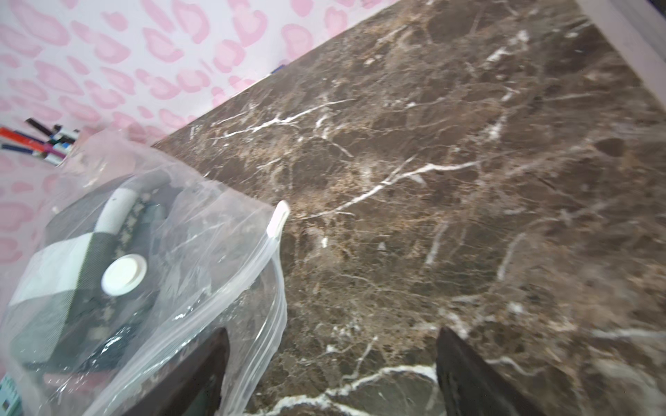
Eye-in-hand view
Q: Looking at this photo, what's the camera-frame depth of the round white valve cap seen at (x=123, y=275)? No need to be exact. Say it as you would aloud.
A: Thirty-two centimetres
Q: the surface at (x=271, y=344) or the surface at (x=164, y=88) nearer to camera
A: The surface at (x=271, y=344)
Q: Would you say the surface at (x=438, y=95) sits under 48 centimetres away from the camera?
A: Yes
